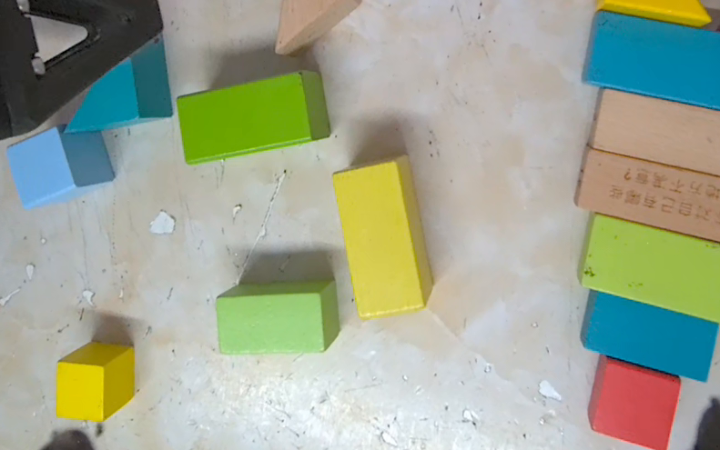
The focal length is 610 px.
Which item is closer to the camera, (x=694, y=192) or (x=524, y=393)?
(x=694, y=192)

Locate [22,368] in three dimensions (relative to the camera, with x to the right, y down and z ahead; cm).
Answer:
(-17.8, 6.7, 35.3)

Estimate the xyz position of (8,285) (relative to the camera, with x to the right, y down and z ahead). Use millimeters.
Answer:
(-186, 26, 348)

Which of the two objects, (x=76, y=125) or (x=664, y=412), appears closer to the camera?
(x=664, y=412)

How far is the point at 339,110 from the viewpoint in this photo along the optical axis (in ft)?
0.954

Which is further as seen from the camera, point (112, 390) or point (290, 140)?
point (112, 390)

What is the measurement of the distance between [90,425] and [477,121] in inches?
9.75

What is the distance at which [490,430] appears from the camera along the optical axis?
0.975 ft

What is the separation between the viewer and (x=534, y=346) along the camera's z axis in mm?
286

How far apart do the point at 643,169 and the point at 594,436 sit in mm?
115

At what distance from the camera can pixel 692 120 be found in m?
0.241

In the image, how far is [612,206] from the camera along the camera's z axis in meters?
0.254

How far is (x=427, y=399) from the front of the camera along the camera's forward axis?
302mm

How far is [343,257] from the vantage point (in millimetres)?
301

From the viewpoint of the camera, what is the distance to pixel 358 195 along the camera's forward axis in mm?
264

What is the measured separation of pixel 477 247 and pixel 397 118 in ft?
0.220

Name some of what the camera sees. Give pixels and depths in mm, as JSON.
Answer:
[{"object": "light blue cube", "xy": [55, 165], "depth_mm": 296}, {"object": "long blue bar", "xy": [705, 69], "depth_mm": 236}, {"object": "short blue block", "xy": [651, 337], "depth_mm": 260}, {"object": "green bar", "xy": [660, 265], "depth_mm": 253}, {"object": "yellow bar", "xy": [382, 237], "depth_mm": 265}, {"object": "red cube", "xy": [637, 401], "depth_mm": 264}]

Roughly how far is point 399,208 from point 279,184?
0.071 metres
